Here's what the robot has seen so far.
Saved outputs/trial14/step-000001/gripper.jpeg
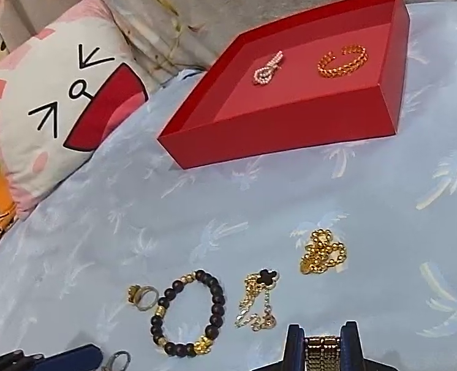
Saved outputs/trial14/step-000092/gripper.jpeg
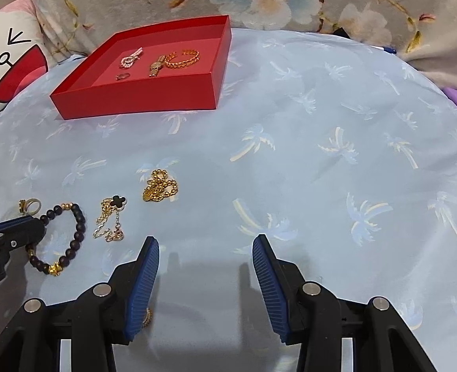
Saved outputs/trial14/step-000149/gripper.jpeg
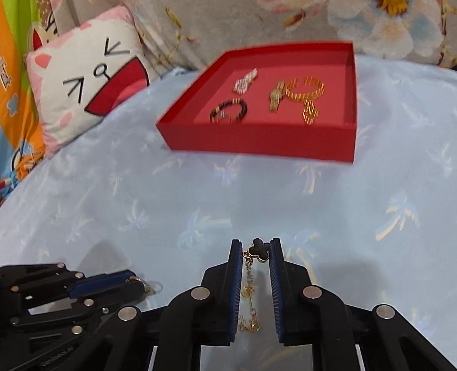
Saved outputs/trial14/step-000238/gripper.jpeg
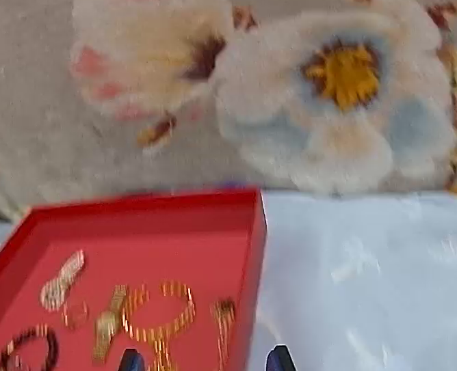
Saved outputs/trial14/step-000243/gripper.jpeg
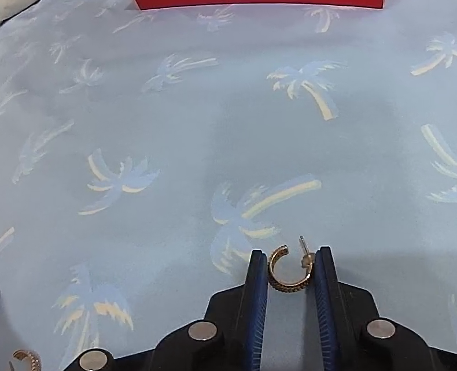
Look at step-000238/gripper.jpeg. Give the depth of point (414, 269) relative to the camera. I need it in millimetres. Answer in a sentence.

Measured from the camera, point (414, 269) is 304 mm away.

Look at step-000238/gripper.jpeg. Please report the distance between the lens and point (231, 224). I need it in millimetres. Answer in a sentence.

The scene depth at point (231, 224) is 381 mm.

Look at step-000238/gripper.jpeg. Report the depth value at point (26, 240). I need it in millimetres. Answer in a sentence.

Relative to the camera, point (26, 240) sits at a depth of 394 mm.

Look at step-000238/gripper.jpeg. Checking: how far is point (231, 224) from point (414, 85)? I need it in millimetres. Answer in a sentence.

Point (414, 85) lies at a distance from point (231, 224) of about 207 mm.

